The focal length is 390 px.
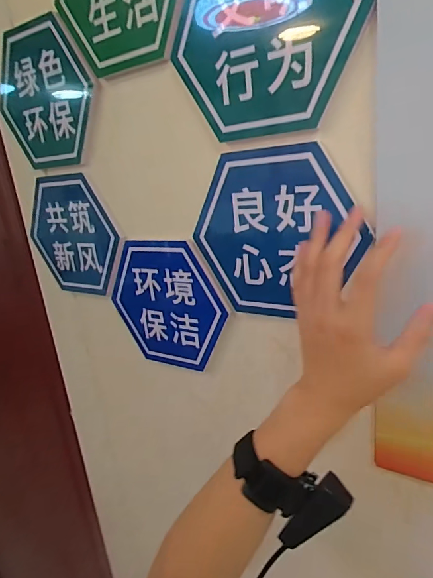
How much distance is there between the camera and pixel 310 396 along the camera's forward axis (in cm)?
32.4

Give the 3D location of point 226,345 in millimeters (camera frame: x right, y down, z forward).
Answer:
(13, 71, 495)

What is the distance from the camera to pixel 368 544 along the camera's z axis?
0.460m

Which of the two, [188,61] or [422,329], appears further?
[188,61]

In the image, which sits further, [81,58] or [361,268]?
[81,58]

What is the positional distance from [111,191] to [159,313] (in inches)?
7.04

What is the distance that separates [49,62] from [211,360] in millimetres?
440

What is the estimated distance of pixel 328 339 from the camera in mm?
297

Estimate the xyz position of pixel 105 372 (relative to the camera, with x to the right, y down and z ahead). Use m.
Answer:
(-0.199, 0.150, 0.696)

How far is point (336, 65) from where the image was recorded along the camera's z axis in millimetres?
332

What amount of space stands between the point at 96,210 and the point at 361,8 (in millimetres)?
384

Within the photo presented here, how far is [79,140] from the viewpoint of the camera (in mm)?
524

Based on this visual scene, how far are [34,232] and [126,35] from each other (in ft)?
1.107

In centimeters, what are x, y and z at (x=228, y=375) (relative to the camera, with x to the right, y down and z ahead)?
(1.6, 11.3, 50.9)

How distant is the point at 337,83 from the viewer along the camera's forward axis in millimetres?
336

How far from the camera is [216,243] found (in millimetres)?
450

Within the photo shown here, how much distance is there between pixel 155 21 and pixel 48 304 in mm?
489

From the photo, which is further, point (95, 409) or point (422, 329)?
point (95, 409)

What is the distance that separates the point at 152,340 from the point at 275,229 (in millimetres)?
252

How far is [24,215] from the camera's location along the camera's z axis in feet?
2.195

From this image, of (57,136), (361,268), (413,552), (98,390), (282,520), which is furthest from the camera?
(98,390)

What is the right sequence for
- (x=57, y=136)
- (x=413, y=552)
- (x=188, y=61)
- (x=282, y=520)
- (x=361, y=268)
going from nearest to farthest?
1. (x=361, y=268)
2. (x=282, y=520)
3. (x=188, y=61)
4. (x=413, y=552)
5. (x=57, y=136)

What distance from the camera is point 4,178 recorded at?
2.165 feet
